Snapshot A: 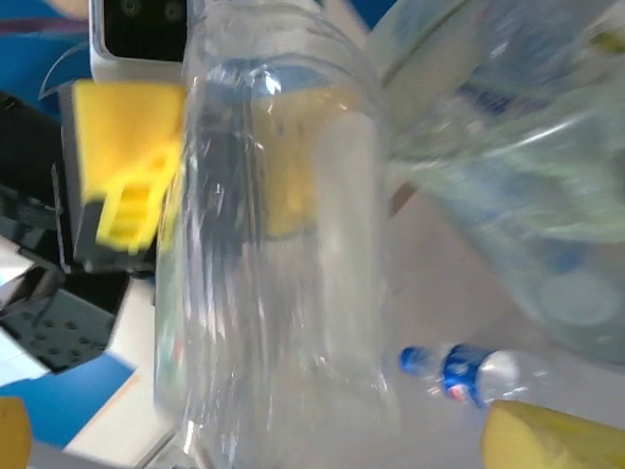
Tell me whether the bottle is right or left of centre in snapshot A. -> right
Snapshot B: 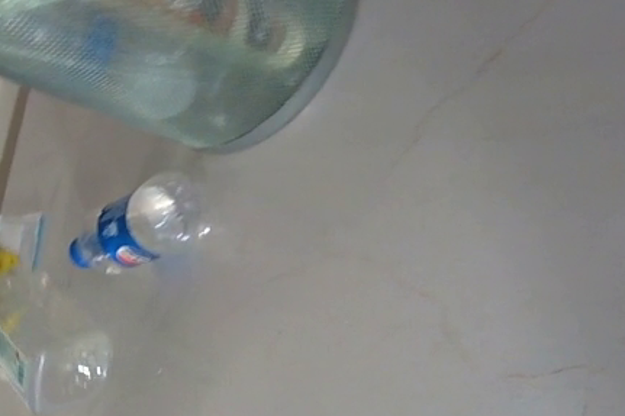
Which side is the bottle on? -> left
